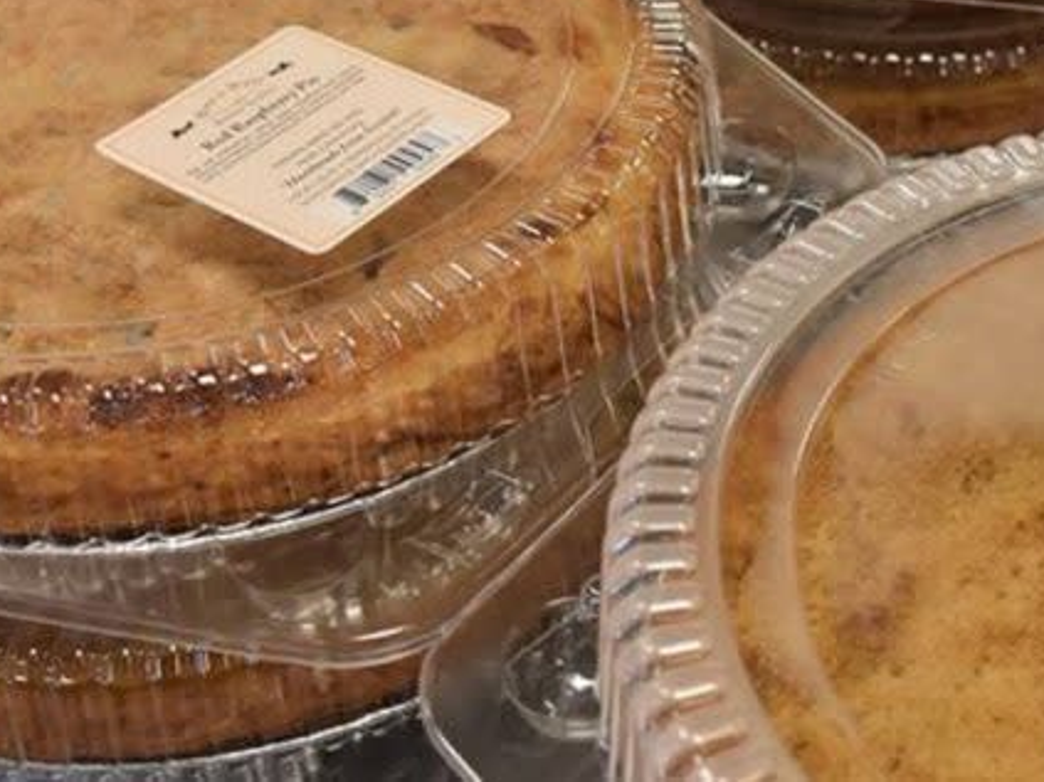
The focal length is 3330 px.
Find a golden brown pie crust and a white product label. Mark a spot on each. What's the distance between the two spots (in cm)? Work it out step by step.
Golden brown pie crust: at (107, 292), depth ≈ 71.9 cm
White product label: at (302, 139), depth ≈ 74.7 cm
Gap across the image ≈ 5.0 cm
Depth gap = 74.7 - 71.9 = 2.8 cm
Total distance = √(gap across the image² + depth gap²) = √(5.0² + 2.8²) = 5.7 cm
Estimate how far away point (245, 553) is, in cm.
71.3
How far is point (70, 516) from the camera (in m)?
0.697
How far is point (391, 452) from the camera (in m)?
0.713
